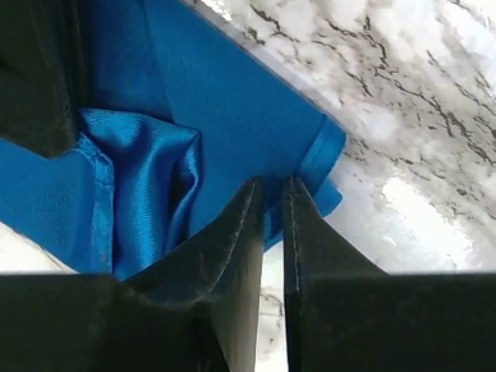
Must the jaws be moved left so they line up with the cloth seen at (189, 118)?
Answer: yes
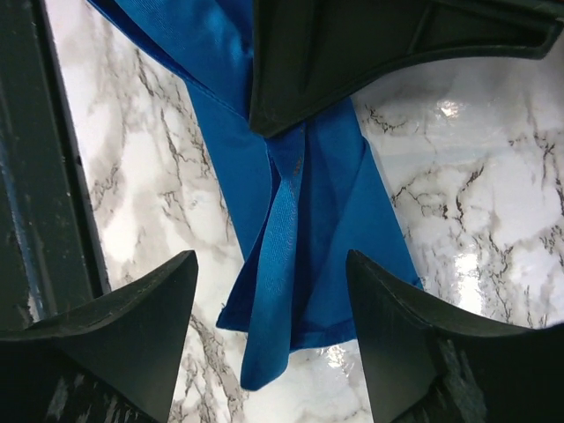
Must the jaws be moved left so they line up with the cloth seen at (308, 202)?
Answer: no
